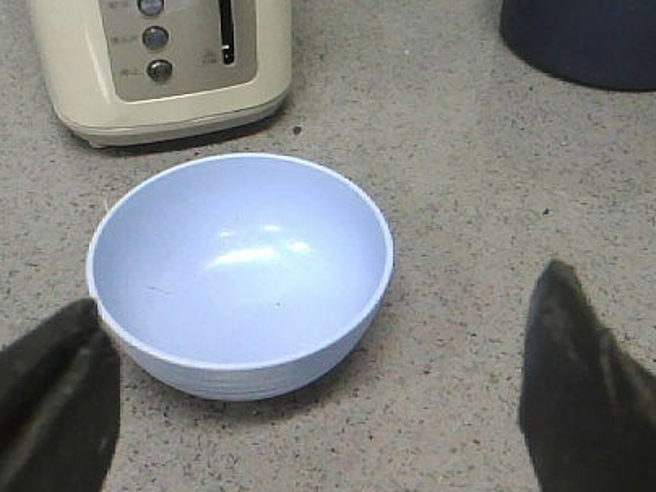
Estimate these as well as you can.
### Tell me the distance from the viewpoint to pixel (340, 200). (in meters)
about 0.390 meters

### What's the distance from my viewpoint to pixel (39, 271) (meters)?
about 0.418 meters

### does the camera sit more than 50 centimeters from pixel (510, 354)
nope

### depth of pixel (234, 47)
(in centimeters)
about 44.9 centimeters

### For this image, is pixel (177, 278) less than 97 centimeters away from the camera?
yep

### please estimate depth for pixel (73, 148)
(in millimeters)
about 493 millimeters

